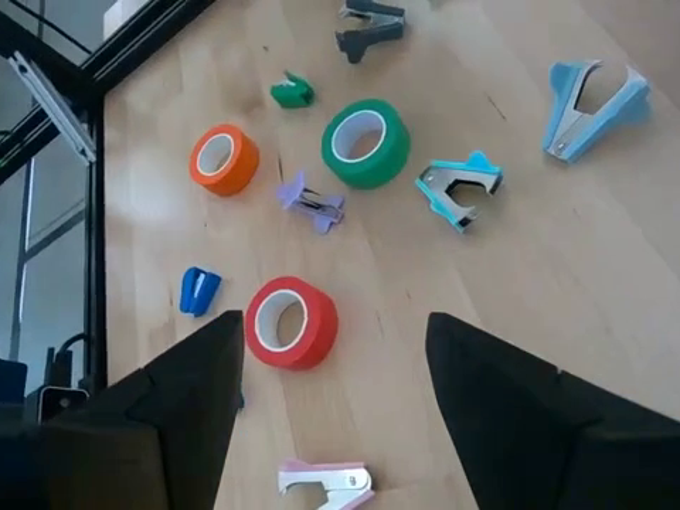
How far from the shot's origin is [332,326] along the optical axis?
1.024 ft

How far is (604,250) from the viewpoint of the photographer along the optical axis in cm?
25.8

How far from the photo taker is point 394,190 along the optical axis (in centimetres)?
33.3

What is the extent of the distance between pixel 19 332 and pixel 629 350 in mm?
2421

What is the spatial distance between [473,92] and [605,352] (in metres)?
0.188

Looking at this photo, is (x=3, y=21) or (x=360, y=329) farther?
(x=3, y=21)

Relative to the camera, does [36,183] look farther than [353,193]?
Yes

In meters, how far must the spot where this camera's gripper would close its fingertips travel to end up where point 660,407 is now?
0.195

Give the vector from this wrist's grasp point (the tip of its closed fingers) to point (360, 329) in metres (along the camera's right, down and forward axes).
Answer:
(0.013, 0.031, 0.200)

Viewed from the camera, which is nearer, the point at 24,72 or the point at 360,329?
the point at 360,329

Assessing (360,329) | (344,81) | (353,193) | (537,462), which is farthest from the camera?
(344,81)

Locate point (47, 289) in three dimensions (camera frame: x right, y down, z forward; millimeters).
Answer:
(-1345, 160, 1996)

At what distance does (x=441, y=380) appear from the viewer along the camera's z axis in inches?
3.93

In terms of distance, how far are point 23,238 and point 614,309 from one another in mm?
2715

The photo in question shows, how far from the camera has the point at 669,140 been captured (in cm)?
26.2

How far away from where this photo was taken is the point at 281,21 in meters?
0.462

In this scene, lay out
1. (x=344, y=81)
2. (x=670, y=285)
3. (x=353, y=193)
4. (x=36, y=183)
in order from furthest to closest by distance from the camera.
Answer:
(x=36, y=183) > (x=344, y=81) > (x=353, y=193) > (x=670, y=285)

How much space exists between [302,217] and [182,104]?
245 mm

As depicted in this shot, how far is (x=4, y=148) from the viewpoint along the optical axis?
65.4 centimetres

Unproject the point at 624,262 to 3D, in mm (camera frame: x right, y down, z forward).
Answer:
(147, 4, 252)

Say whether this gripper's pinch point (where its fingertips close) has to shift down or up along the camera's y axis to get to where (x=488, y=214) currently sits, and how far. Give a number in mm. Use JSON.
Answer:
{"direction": "up", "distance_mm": 43}

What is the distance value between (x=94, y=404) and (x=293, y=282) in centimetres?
25.7

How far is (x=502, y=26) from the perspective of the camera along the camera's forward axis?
1.101 feet

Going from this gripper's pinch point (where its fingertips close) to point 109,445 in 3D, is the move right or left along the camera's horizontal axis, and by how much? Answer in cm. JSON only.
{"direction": "left", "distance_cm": 2.4}

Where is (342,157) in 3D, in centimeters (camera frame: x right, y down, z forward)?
(0.1, -7.0, 33.5)

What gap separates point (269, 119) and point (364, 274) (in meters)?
0.189

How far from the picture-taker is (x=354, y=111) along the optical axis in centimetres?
34.1
